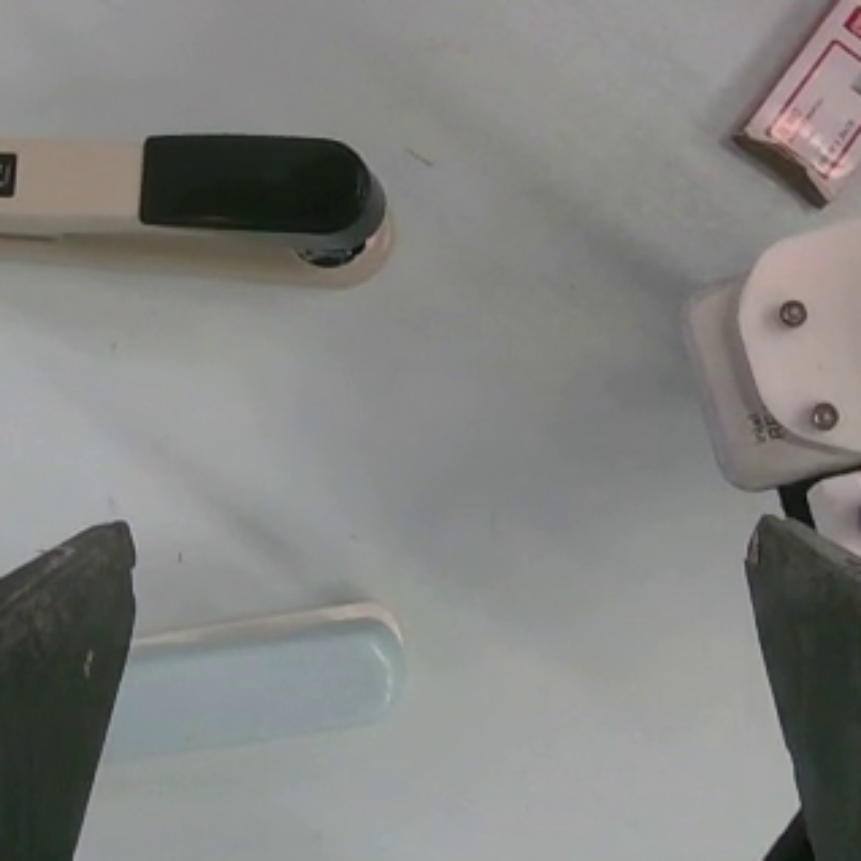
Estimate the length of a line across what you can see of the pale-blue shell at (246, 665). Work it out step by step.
Physical size ≈ 3.6 cm
Edge pixels: (240, 621), (259, 742)
Size in pixels = sqrt((259 - 240)^2 + (742 - 621)^2) = 122 px
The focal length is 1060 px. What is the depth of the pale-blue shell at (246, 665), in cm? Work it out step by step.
Distance = focal length * physical size / size in pixels = 1060 * 3.6 / 122 = 31.3 cm
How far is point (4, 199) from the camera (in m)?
0.298
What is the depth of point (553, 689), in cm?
34.4
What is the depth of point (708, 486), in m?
0.354
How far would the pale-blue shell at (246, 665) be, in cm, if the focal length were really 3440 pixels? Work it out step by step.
Distance = focal length * physical size / size in pixels = 3440 * 3.6 / 122 = 101.5 cm
